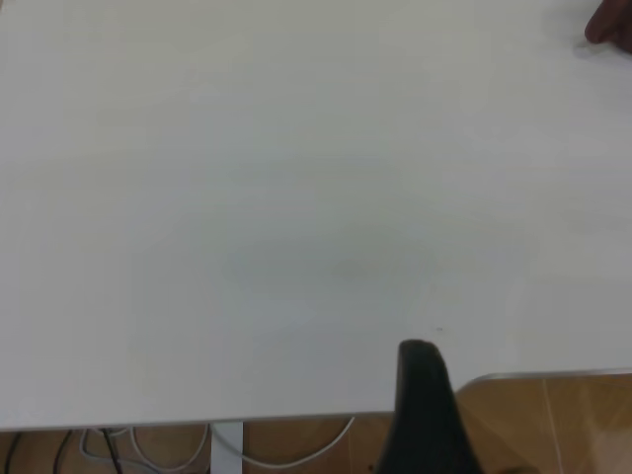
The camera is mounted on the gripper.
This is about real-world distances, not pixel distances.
### For the log: distance between the spot at pixel (420, 124) and the spot at pixel (541, 358)? Round it. Tell me briefly.
Straight line: 23 centimetres.

### Estimate the distance between the camera and the spot at pixel (182, 350). Round it. Tell me briefly.
Roughly 47 centimetres from the viewpoint.

### How far is the spot at pixel (451, 324) from where the picture was taken? Round it. Tell me briefly.
Its depth is about 47 centimetres.

### Check if the spot at pixel (420, 124) is closer to camera than the spot at pixel (526, 434). (Y/N)
Y

### The spot at pixel (541, 358): less than 60 centimetres from camera? (Y/N)
Y

